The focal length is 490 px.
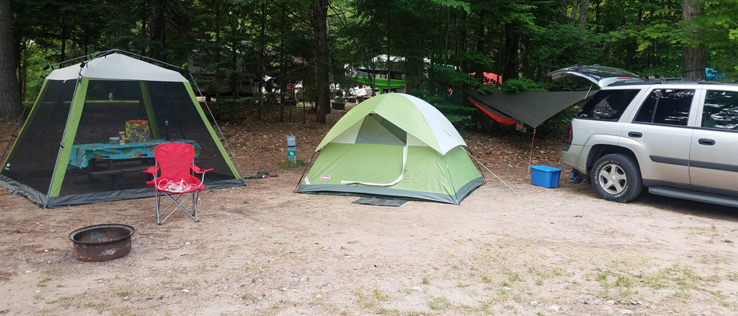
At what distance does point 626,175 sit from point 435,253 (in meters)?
3.47

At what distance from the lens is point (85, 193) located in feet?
21.4

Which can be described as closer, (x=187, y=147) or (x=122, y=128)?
(x=187, y=147)

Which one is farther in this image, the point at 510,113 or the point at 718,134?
the point at 510,113

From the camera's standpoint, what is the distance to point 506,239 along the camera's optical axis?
16.2ft

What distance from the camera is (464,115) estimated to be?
35.6 ft

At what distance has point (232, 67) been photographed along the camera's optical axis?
38.8 ft

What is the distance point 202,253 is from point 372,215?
217 centimetres

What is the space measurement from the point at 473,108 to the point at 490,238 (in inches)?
237

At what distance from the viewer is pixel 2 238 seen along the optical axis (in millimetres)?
4798

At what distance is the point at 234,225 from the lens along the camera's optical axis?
5.43 metres

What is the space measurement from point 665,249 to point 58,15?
1361cm

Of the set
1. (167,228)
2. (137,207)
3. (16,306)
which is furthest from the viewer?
(137,207)

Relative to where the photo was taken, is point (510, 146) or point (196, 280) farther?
point (510, 146)

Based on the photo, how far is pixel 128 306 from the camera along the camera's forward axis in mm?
3324

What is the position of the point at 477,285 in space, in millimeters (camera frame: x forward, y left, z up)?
(3732, -830, -981)

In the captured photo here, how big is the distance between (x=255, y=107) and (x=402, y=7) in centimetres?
503

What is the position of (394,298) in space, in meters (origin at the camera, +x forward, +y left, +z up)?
(3.48, -0.18, -1.01)

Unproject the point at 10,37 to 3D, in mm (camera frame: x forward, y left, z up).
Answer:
(10592, 7817, 2622)

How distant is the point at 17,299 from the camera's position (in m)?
3.43

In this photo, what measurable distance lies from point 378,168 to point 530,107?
415cm

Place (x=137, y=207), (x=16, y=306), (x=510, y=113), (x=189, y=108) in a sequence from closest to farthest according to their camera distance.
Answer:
(x=16, y=306) → (x=137, y=207) → (x=189, y=108) → (x=510, y=113)

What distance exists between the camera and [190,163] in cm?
609
